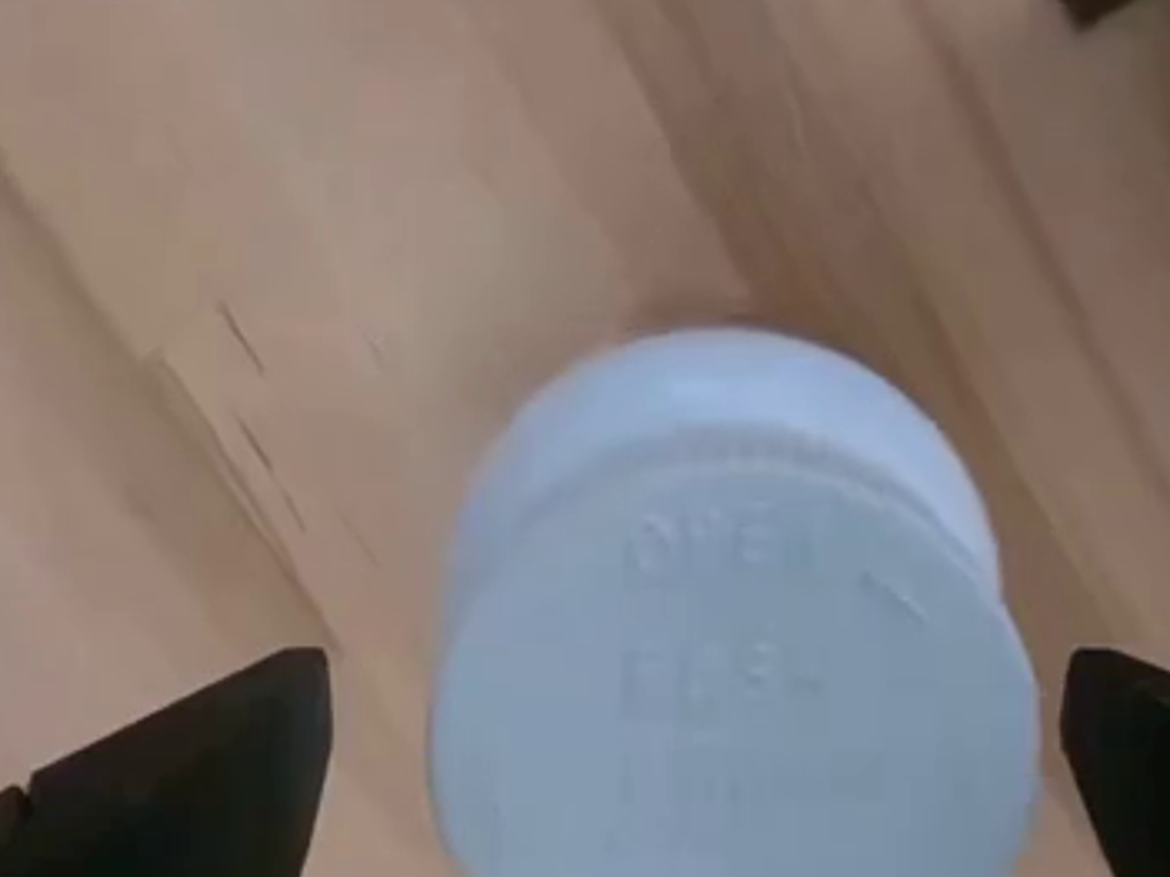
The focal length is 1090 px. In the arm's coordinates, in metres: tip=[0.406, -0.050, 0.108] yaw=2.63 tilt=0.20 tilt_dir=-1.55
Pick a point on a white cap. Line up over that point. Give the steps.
White cap: pixel (735, 671)
Going straight down, the gripper lands at: (716, 689)
Gap right in the image ~ 0.001 m
Gap up in the image ~ 0.010 m
Image right, in the arm's axes = (cos(yaw), sin(yaw)) = (cos(2.63), sin(2.63)) = (-0.872, 0.490)
Image up, in the arm's axes = (-sin(yaw), cos(yaw)) = (-0.490, -0.872)
Move = gap right * image right + gap up * image up = 0.001 * (-0.872, 0.490) + 0.010 * (-0.490, -0.872) = (-0.006, -0.008) m
Goal = tip + move = (0.406, -0.050) + (-0.006, -0.008) = (0.400, -0.058) m
Length of the move = sqrt((-0.006)**2 + (-0.008)**2) = 0.010 m
Lined up already (within 0.02 m)? 0.010 < 0.02, so yes
